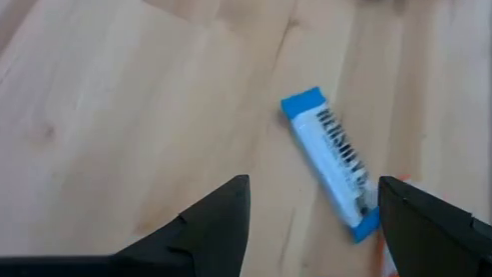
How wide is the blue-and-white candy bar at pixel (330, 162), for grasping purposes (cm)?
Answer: Around 2.9 cm across.
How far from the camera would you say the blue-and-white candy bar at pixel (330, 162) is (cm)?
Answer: Around 18.8 cm.
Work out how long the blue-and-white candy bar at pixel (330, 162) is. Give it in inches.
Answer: around 3.7 in
